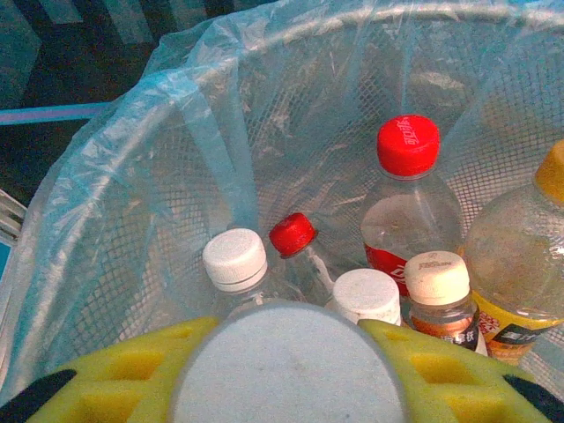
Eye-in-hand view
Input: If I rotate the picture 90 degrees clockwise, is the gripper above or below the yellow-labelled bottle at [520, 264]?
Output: Above
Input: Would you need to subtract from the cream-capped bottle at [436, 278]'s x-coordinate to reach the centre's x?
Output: Yes
